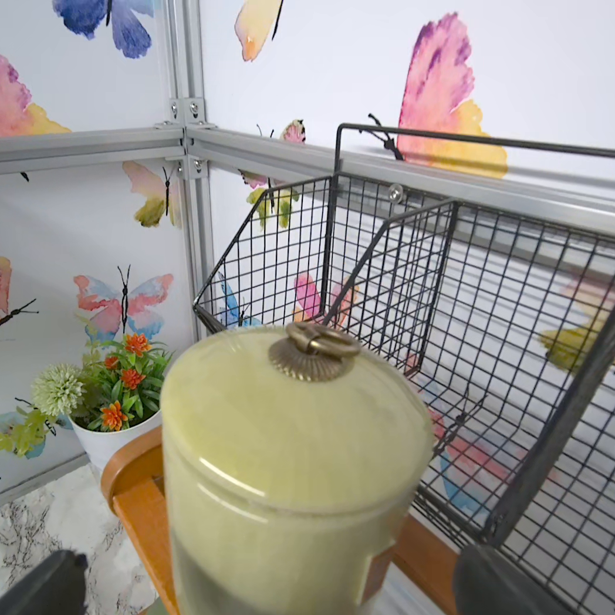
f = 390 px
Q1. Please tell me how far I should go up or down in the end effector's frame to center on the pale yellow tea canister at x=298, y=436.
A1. Up: 28 millimetres.

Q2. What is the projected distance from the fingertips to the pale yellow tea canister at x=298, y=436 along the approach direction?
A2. Roughly 14 millimetres.

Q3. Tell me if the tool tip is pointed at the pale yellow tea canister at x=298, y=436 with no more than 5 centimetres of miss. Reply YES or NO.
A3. YES.

